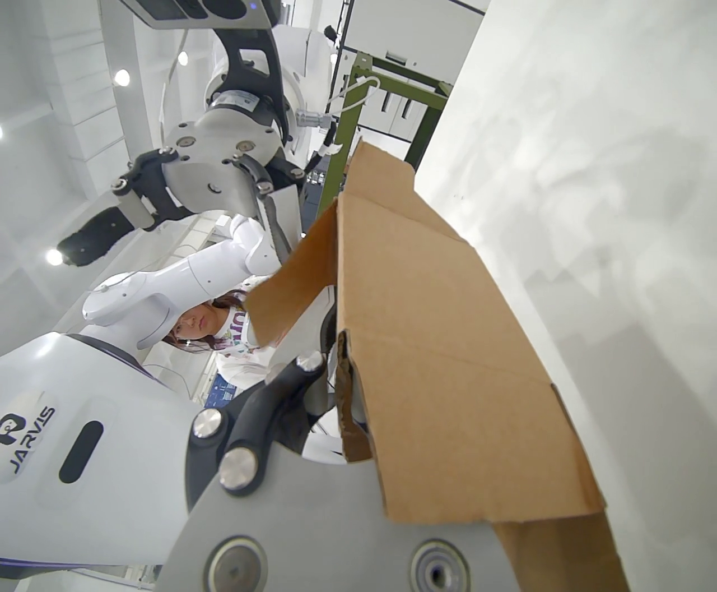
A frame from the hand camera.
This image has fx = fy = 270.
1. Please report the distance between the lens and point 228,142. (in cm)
It's roughly 16 cm from the lens.
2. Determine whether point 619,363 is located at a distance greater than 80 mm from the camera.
yes
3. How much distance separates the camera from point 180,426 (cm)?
37 cm or so.
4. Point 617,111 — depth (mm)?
It's about 154 mm away.
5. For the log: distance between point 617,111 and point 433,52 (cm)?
About 129 cm, straight-line.
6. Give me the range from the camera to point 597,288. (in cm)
Estimated at 15 cm.
